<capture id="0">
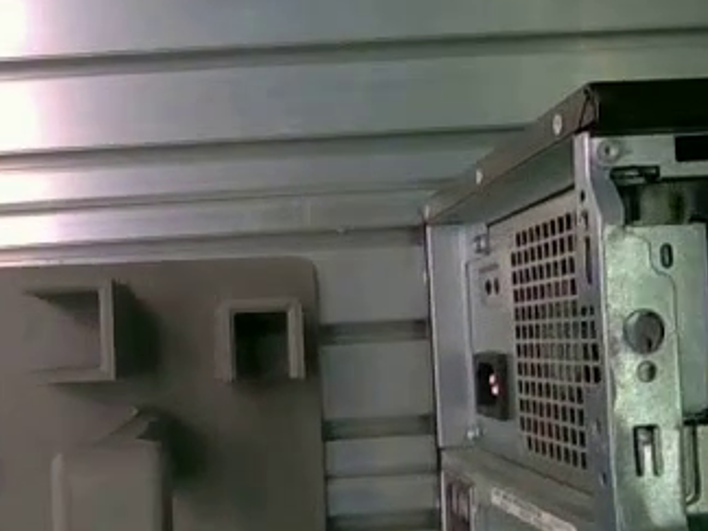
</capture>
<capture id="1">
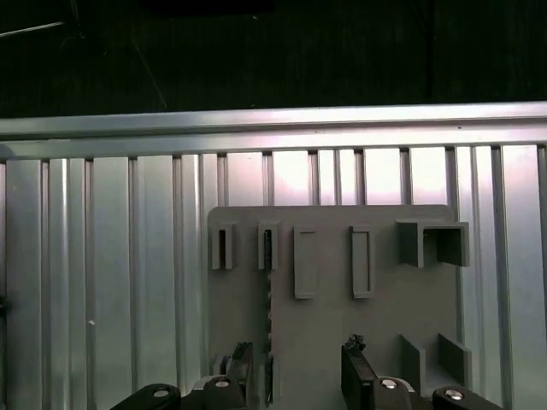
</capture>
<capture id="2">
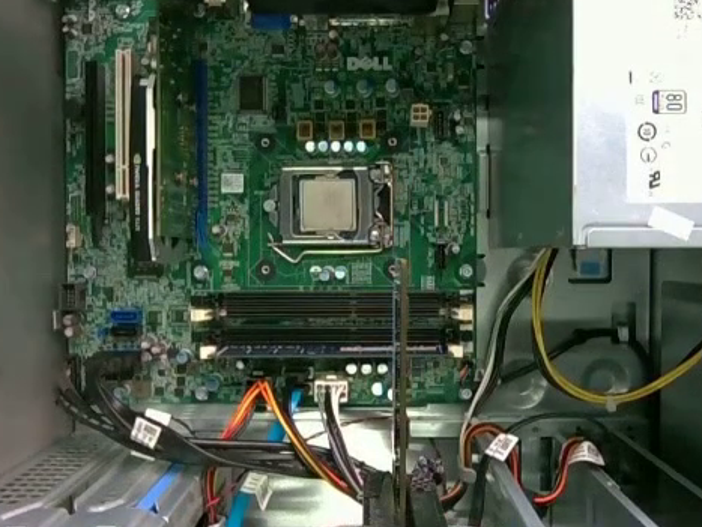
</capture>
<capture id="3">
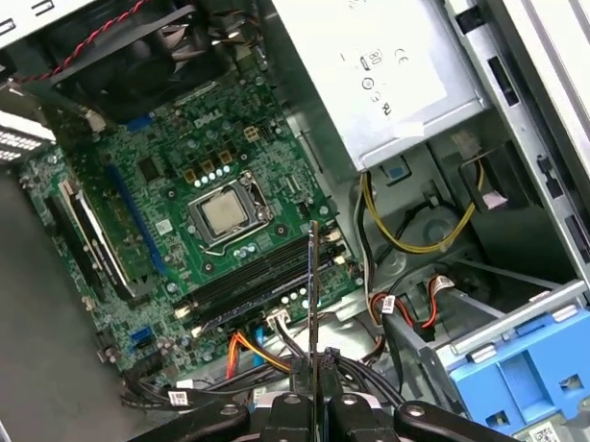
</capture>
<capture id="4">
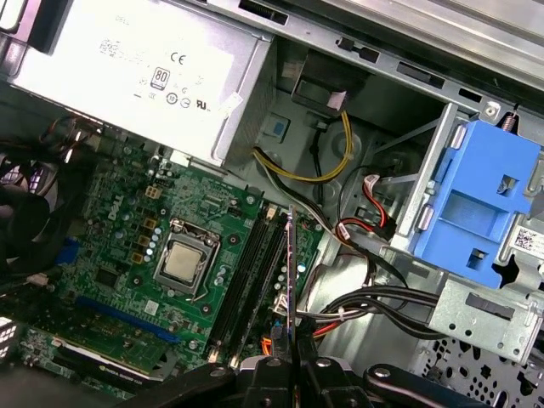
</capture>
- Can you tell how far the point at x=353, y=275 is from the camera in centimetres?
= 35.0
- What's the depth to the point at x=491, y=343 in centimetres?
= 18.9
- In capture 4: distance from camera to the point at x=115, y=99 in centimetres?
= 19.2
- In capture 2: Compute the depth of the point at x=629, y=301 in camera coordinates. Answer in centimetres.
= 35.8
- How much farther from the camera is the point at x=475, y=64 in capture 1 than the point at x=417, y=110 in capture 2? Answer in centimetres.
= 74.4
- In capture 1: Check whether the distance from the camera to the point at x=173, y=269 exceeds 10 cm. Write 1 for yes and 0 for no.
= 1
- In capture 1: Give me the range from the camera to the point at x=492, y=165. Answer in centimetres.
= 29.4
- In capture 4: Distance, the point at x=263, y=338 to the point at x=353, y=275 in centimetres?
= 11.2
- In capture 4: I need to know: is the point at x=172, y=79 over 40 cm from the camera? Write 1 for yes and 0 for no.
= 0
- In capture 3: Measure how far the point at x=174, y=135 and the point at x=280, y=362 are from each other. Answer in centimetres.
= 21.9
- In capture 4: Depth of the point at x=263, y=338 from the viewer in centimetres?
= 31.3
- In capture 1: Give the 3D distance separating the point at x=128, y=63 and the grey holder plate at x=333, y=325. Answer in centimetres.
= 113.8
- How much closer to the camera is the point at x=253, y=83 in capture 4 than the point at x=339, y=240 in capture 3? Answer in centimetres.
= 15.7
